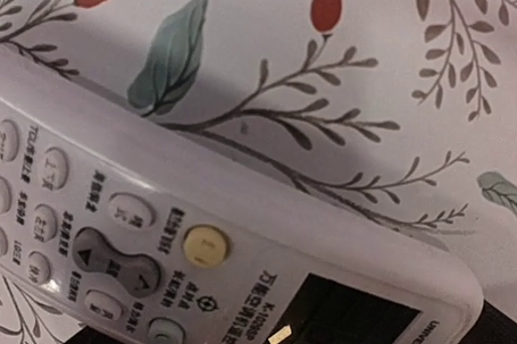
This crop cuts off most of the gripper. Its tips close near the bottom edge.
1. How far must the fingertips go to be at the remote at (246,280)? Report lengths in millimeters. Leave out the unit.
41
